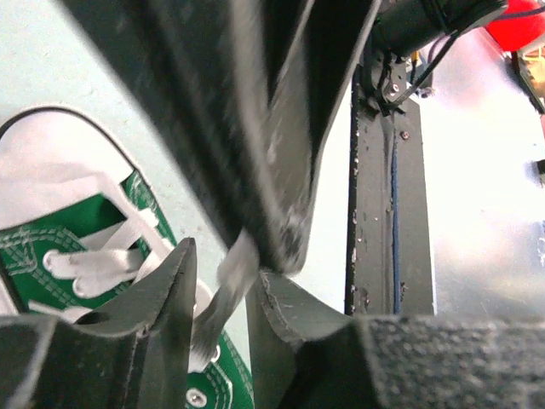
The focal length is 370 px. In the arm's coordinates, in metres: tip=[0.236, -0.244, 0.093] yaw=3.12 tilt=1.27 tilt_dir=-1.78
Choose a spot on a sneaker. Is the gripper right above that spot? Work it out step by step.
Sneaker: pixel (61, 250)
Spot straight below the gripper: (143, 275)
Error right in the image ≈ -0.053 m
Error up in the image ≈ 0.002 m
Image right, in the arm's axes = (cos(yaw), sin(yaw)) = (cos(3.12), sin(3.12)) = (-1.000, 0.022)
Image up, in the arm's axes = (-sin(yaw), cos(yaw)) = (-0.022, -1.000)
Move = error right * image right + error up * image up = -0.053 * (-1.000, 0.022) + 0.002 * (-0.022, -1.000) = (0.053, -0.003) m
Target = tip + move = (0.236, -0.244) + (0.053, -0.003) = (0.289, -0.247) m
Distance to move = sqrt(0.053^2 + (-0.003)^2) = 0.053 m
Lined up (within 0.02 m)? 0.053 >= 0.02, so no
